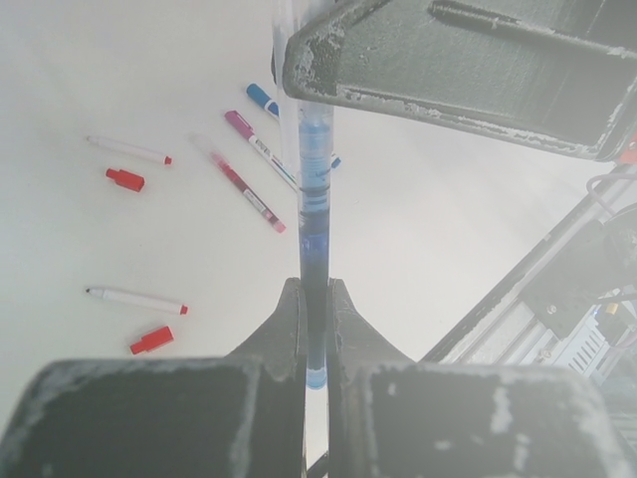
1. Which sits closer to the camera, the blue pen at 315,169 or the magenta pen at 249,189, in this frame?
The blue pen
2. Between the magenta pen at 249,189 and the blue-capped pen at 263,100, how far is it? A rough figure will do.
0.12 meters
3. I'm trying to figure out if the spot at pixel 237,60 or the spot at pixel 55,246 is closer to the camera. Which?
The spot at pixel 55,246
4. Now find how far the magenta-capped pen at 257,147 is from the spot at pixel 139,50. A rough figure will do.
0.19 meters
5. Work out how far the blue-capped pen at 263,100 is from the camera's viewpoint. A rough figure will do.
0.46 meters
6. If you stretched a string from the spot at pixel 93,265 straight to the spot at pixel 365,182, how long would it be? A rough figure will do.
0.30 meters
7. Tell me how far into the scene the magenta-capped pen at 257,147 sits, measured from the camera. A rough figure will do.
0.44 meters
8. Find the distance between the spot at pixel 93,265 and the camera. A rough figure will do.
0.34 meters
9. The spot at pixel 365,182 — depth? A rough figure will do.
0.47 meters
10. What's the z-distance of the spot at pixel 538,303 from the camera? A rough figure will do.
0.45 meters
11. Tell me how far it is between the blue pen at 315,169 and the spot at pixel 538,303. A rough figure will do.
0.44 meters
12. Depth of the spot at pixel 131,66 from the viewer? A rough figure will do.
0.44 meters
